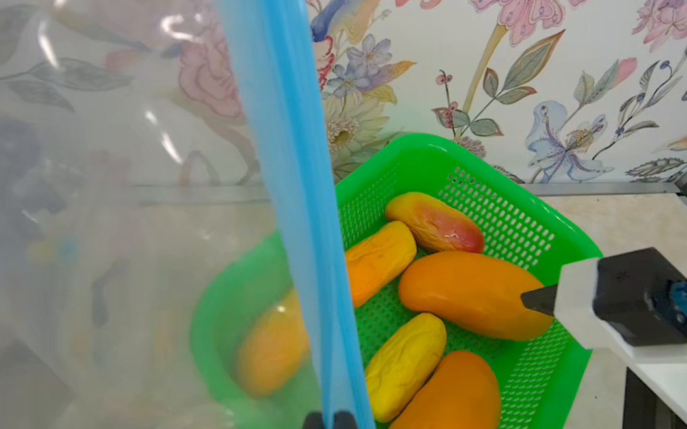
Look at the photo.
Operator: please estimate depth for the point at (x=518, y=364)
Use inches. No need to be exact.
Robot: It's 17 inches away.
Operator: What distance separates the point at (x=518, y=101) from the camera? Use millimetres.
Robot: Depth: 563 millimetres.
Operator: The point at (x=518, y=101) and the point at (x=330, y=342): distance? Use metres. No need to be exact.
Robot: Approximately 0.55 metres.
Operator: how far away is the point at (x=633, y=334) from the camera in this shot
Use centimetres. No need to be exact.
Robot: 20 centimetres or so.
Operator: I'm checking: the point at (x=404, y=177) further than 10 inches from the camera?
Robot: yes
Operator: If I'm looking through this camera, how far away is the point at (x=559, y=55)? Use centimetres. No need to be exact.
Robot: Maybe 52 centimetres.
